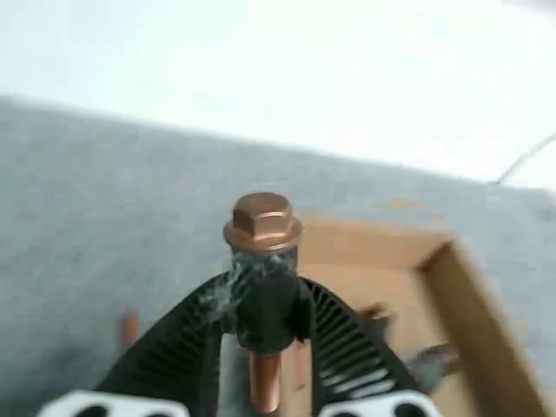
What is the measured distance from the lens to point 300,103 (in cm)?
44.4

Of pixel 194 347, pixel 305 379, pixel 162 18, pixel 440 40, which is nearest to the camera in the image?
pixel 194 347

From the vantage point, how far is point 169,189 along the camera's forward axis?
34.8cm

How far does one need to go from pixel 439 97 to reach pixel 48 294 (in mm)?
429

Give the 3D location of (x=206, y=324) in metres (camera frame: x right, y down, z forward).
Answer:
(-0.020, 0.029, 0.097)

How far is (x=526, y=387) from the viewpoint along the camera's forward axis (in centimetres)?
22.7

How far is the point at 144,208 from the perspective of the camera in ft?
1.05

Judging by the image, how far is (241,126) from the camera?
0.45 meters

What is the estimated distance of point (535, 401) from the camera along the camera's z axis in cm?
22.0

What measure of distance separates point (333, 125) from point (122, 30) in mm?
241

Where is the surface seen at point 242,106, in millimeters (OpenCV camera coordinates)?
(-51, -115, 438)

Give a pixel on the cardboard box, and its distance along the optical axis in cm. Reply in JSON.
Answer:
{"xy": [452, 278], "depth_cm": 30.6}

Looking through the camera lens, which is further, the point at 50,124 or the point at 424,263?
the point at 50,124

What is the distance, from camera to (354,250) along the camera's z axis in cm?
31.5

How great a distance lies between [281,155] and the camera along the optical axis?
1.475 feet

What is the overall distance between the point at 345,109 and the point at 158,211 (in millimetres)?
247

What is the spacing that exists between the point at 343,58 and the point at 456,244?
23.0 cm

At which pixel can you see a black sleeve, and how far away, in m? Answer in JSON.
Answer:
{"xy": [265, 300], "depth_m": 0.103}

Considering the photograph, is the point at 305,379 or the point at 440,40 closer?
the point at 305,379
